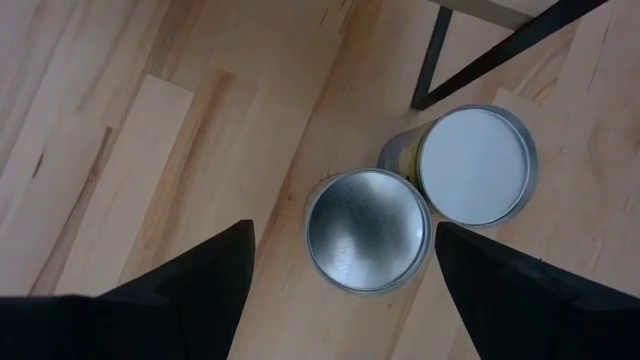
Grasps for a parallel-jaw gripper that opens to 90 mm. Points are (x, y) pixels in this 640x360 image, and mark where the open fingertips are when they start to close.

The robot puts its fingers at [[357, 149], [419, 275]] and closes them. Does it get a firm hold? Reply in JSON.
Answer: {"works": true}

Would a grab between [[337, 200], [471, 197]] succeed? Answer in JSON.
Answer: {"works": false, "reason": "too_narrow"}

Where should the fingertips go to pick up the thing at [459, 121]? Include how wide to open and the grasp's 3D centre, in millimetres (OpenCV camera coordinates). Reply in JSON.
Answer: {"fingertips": [[369, 140], [440, 256]], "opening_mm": 86, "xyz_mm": [53, 10, 204]}

